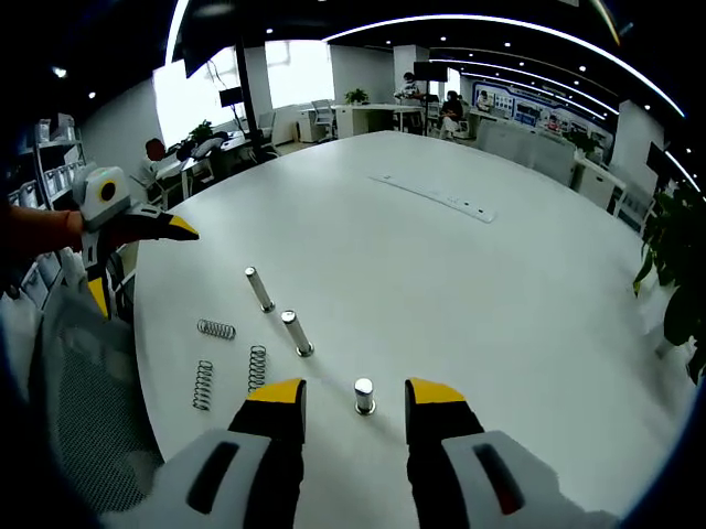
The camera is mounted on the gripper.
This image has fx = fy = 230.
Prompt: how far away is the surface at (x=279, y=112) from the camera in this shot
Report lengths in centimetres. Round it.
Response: 374

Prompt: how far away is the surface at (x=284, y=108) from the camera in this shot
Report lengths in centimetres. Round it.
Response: 373

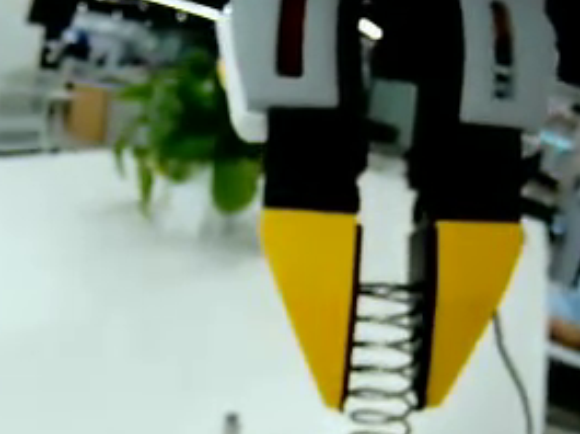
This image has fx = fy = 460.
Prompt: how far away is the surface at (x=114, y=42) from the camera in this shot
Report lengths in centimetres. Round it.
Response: 518

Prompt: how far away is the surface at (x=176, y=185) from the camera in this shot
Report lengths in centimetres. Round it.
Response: 73

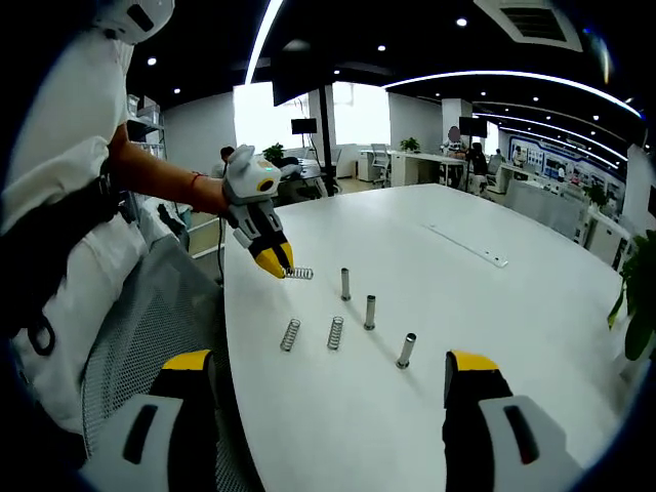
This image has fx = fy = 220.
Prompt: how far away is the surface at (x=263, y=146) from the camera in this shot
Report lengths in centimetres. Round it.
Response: 399

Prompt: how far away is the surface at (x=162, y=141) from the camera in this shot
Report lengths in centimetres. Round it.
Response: 213

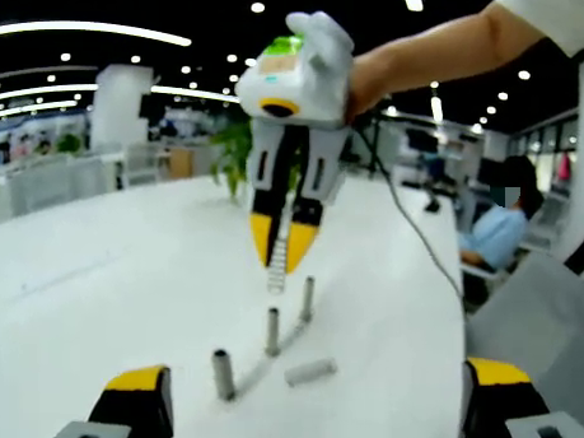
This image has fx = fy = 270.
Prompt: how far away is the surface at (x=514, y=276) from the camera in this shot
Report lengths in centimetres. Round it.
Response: 28

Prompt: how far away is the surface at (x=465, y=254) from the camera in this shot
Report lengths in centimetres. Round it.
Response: 98

